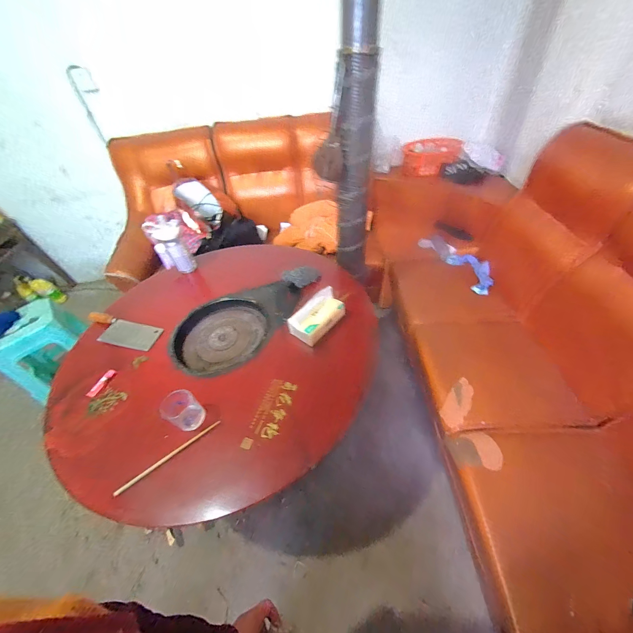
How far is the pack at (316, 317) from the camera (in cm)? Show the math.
Edges: (289, 332), (332, 289)
Actual span ≈ 17.6 cm
Span in pixels = √((332 - 289)² + (332 - 289)²) = 61 px
Focal length ≈ 270 px
Depth = focal length · actual span / span in pixels = 270 · 17.6 / 61 = 77.9 cm
